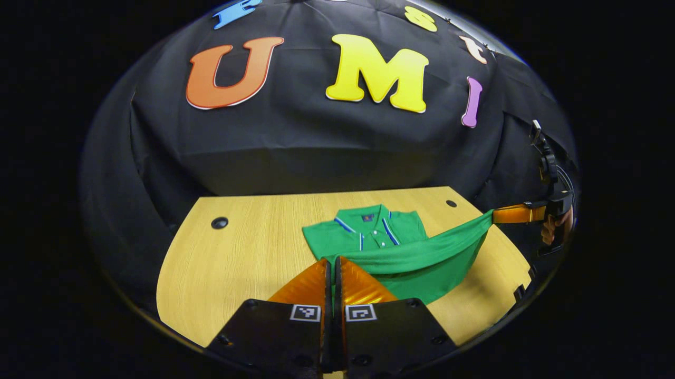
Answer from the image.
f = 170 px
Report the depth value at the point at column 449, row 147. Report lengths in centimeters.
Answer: About 55.7 cm.
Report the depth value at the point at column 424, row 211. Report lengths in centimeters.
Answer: About 50.4 cm.
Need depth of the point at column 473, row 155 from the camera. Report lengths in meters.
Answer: About 0.616 m.
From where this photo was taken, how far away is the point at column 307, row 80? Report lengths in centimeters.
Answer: About 35.3 cm.
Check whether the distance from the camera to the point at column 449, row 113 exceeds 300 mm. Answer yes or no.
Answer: Yes.
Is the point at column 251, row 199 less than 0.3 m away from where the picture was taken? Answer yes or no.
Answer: No.
